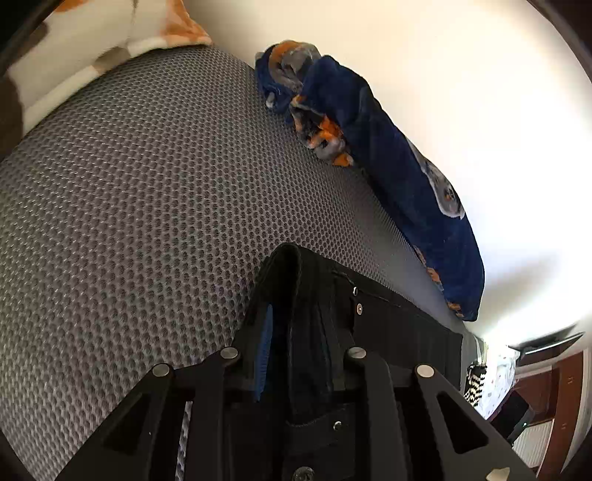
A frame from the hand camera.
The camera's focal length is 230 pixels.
Can you tell me which is farther away, the surface at (385, 94) or the surface at (429, 340)? Return JSON. Answer: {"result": "surface at (429, 340)"}
In this picture, how far from the camera is the surface at (282, 265), in centimeters? Return JSON. Answer: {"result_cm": 15.8}
Looking at this photo, what's the depth of the surface at (219, 126), in centimeters? Return JSON. Answer: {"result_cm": 18.3}
